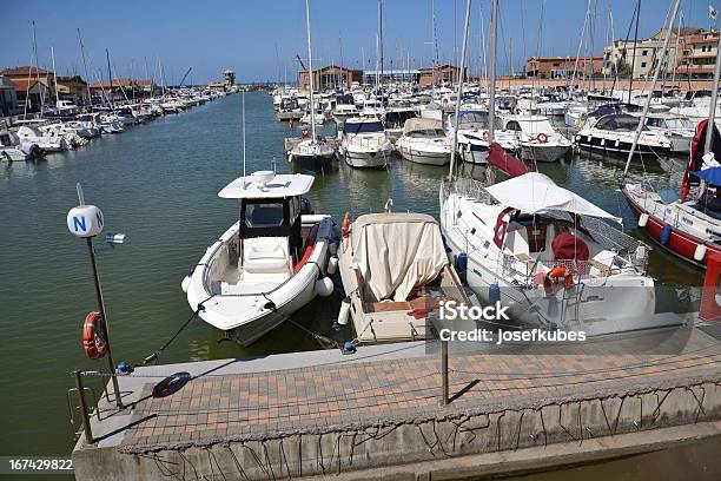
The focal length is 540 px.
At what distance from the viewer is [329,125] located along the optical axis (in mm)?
59188

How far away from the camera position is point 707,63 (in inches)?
3009

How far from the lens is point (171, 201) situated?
82.4ft

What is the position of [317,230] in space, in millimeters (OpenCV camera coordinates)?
(-1121, -261, 14016)

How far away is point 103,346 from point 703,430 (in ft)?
27.6

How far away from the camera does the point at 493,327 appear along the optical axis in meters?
9.65

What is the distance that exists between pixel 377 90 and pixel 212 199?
36.0m

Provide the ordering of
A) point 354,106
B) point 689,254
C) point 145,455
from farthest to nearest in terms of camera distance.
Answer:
point 354,106 > point 689,254 > point 145,455

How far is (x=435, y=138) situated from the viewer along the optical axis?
105ft

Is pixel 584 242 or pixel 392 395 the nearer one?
pixel 392 395

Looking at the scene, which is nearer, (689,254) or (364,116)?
(689,254)

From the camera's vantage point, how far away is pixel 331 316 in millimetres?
12328

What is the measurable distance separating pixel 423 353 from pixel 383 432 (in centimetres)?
214

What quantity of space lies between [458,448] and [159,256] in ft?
42.1

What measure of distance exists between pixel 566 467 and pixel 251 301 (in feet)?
19.1

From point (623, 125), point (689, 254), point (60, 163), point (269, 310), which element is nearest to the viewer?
point (269, 310)

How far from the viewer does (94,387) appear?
9.59 m

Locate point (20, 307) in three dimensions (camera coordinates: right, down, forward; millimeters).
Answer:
(-8516, 1668, 13477)

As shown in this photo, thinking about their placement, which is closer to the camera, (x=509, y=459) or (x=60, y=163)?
(x=509, y=459)

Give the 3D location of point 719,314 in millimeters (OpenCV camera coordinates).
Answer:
(6191, 1271, 9281)

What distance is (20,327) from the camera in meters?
12.4

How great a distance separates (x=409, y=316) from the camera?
954 cm

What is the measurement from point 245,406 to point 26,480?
3344mm
